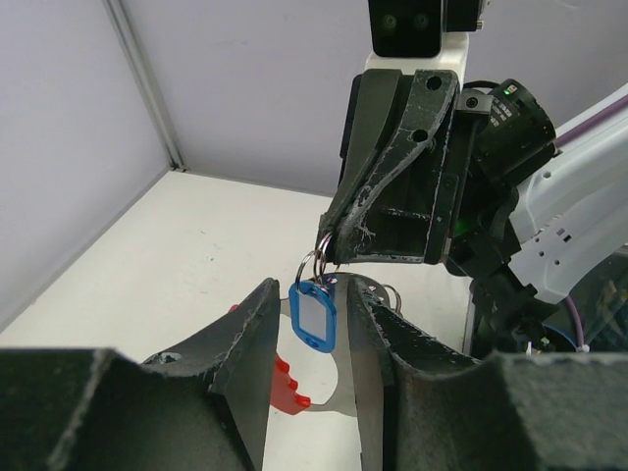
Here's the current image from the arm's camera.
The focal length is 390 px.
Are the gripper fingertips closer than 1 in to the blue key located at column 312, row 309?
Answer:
Yes
